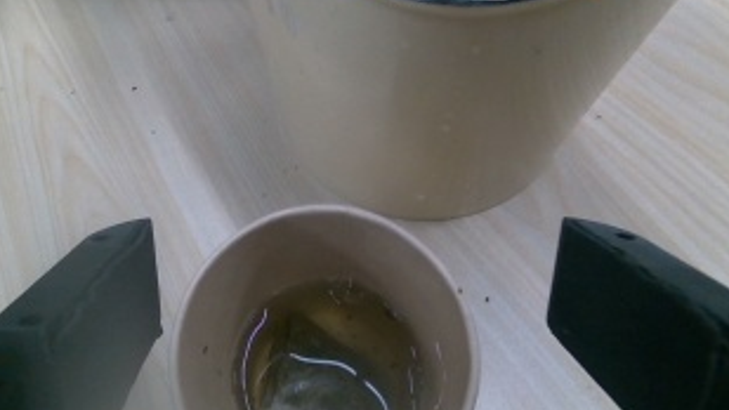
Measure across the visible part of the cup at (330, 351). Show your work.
True size ≈ 7.3 cm
Edges: (173, 351), (477, 351)
Size in the image = 477 - 173 = 304 px
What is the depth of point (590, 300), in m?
0.09
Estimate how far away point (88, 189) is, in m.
0.24
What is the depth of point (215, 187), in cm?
23.9
